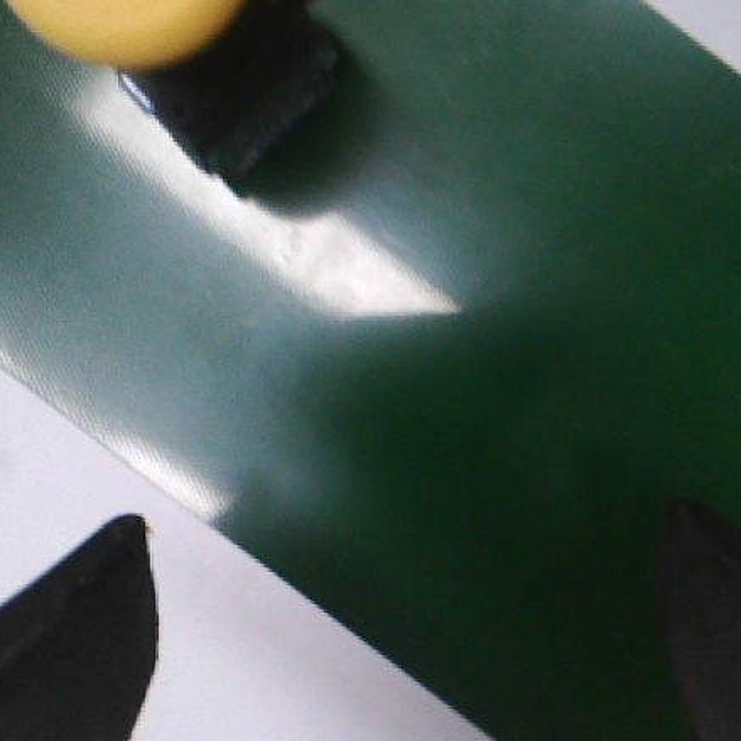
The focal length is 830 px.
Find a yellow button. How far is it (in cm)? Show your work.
Pixel: (130, 14)
Opposite edges: (17, 14), (235, 14)
Size in the image = 235 - 17 = 218 px
Physical size ≈ 2.8 cm
Depth = focal length * physical size / size in the image = 830 * 2.8 / 218 = 10.7 cm
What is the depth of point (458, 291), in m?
0.185
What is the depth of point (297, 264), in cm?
18.6
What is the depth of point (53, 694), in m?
0.086
